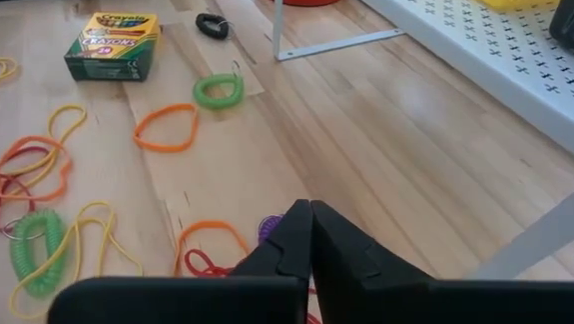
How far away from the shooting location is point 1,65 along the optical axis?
34.4 cm

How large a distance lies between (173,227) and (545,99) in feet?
0.769

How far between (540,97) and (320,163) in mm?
171

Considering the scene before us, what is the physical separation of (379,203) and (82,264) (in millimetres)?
224

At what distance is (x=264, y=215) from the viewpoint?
9.91 inches

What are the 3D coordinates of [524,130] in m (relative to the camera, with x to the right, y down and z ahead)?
(0.253, -0.033, 0.343)

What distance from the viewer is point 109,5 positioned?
0.448 meters

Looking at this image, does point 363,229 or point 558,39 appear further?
point 363,229

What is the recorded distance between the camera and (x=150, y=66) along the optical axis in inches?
14.23

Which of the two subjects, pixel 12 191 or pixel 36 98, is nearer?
pixel 12 191

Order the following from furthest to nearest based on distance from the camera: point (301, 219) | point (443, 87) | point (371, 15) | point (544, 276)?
point (371, 15), point (443, 87), point (544, 276), point (301, 219)

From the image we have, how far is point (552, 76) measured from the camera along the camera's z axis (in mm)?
156

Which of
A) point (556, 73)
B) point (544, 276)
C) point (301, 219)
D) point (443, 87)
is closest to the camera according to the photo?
point (301, 219)

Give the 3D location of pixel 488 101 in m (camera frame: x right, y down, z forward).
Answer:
(0.232, -0.069, 0.370)

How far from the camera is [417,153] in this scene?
1.011ft

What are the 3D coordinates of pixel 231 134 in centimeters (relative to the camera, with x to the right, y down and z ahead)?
(-5.3, -2.6, 30.5)

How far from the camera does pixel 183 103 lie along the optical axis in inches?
12.72

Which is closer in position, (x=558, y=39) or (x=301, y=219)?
(x=301, y=219)

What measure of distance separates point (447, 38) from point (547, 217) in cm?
10.4

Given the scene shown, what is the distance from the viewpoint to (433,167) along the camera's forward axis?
298mm

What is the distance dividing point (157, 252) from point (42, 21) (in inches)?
14.88

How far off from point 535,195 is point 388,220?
0.143 m

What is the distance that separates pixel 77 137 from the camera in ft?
0.943
